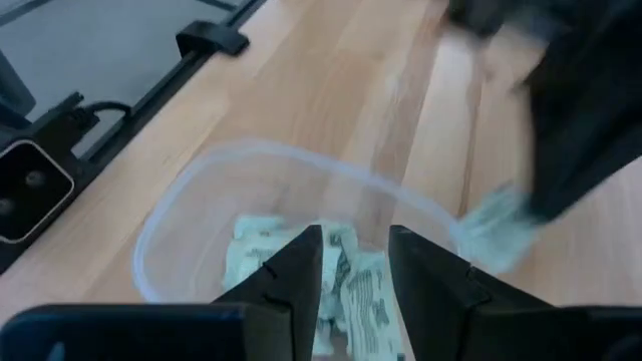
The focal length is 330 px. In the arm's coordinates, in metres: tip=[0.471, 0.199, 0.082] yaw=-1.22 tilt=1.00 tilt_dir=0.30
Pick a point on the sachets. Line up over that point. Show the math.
Sachets: at (345, 276)
Spot straight below the gripper: (332, 297)
Gap right in the image ≈ 0.007 m
Gap up in the image ≈ 0.010 m
Image right, in the arm's axes = (cos(yaw), sin(yaw)) = (cos(-1.22), sin(-1.22)) = (0.344, -0.939)
Image up, in the arm's axes = (-sin(yaw), cos(yaw)) = (0.939, 0.344)
Move = gap right × image right + gap up × image up = 0.007 × (0.344, -0.939) + 0.010 × (0.939, 0.344) = (0.012, -0.003) m
Target = tip + move = (0.471, 0.199) + (0.012, -0.003) = (0.483, 0.196) m
Length of the move = √(0.012² + (-0.003)²) = 0.012 m
Lined up to begin with (within 0.02 m)? 0.012 < 0.02, so yes
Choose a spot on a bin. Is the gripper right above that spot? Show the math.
Bin: at (161, 226)
Spot straight below the gripper: (332, 297)
Gap right in the image ≈ -0.097 m
Gap up in the image ≈ 0.040 m
Image right, in the arm's axes = (cos(yaw), sin(yaw)) = (cos(-1.22), sin(-1.22)) = (0.344, -0.939)
Image up, in the arm's axes = (-sin(yaw), cos(yaw)) = (0.939, 0.344)
Move = gap right × image right + gap up × image up = -0.097 × (0.344, -0.939) + 0.040 × (0.939, 0.344) = (0.004, 0.105) m
Target = tip + move = (0.471, 0.199) + (0.004, 0.105) = (0.475, 0.304) m
Length of the move = √(0.004² + 0.105²) = 0.105 m
Lined up (within 0.02 m)? 0.105 ≥ 0.02, so no
